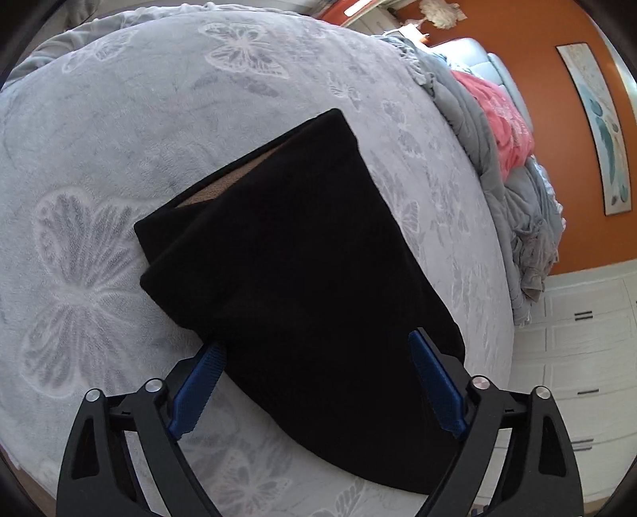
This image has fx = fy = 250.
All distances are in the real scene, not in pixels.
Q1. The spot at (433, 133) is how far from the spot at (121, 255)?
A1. Approx. 25.3in

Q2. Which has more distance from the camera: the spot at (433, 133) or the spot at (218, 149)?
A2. The spot at (433, 133)

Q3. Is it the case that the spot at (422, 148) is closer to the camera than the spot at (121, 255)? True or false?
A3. False

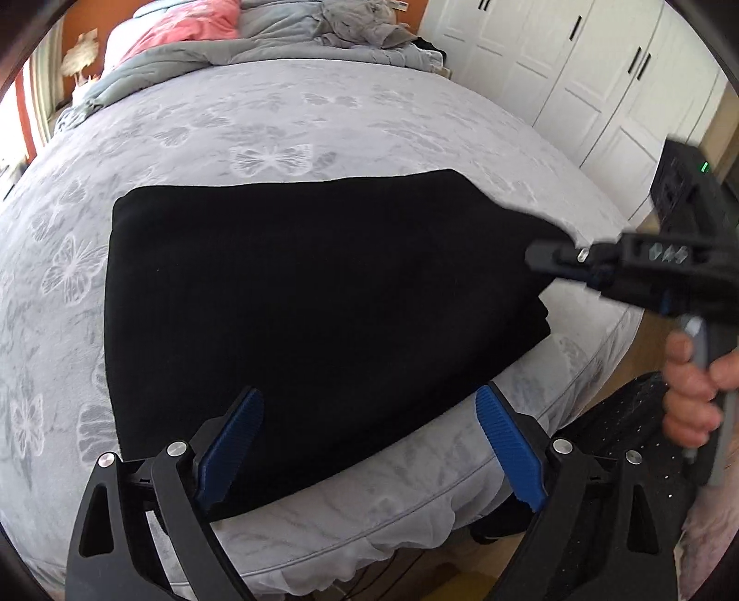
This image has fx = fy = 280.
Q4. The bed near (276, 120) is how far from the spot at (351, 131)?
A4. Approx. 5.1in

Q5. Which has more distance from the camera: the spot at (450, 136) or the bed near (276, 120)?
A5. The spot at (450, 136)

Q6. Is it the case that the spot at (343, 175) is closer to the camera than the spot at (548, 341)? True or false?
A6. False

